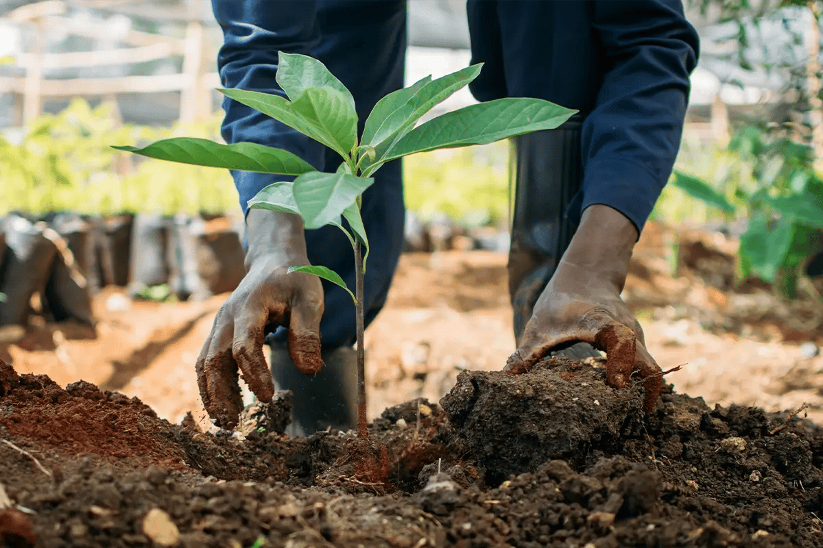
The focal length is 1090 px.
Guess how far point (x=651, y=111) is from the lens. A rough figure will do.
Around 118 centimeters
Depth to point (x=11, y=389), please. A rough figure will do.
Around 98 centimeters
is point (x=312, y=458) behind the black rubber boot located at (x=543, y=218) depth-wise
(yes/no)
No
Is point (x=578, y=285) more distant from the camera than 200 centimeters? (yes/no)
No
